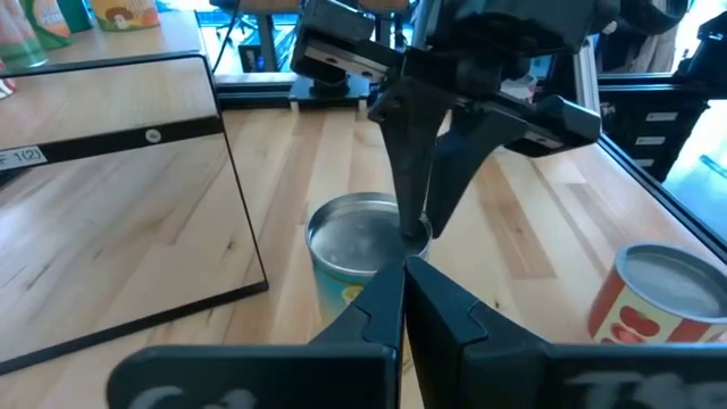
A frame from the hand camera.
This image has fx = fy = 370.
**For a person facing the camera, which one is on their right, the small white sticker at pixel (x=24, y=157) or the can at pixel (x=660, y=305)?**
the small white sticker

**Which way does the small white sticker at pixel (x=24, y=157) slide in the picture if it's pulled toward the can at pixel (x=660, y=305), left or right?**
right

